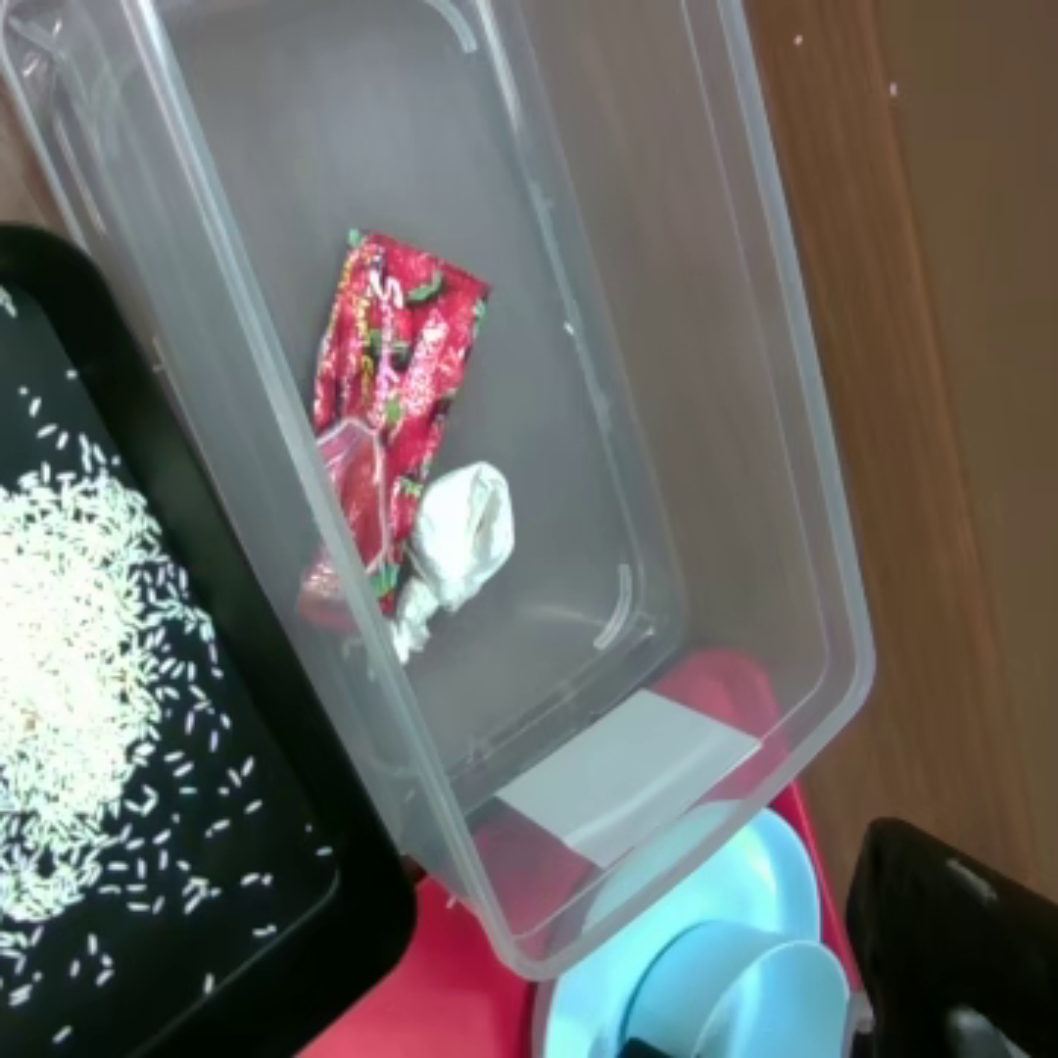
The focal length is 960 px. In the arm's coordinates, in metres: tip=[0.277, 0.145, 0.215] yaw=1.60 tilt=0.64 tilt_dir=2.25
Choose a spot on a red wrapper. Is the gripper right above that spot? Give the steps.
Red wrapper: pixel (409, 298)
Spot straight below the gripper: (15, 584)
Error right in the image ≈ 0.130 m
Error up in the image ≈ 0.093 m
Image right, in the arm's axes = (cos(yaw), sin(yaw)) = (cos(1.60), sin(1.60)) = (-0.029, 1.000)
Image up, in the arm's axes = (-sin(yaw), cos(yaw)) = (-1.000, -0.029)
Move = error right × image right + error up × image up = 0.130 × (-0.029, 1.000) + 0.093 × (-1.000, -0.029) = (-0.097, 0.127) m
New position = tip + move = (0.277, 0.145) + (-0.097, 0.127) = (0.180, 0.272) m
Distance to move = √((-0.097)² + 0.127²) = 0.160 m
Lined up (within 0.02 m)? 0.160 ≥ 0.02, so no
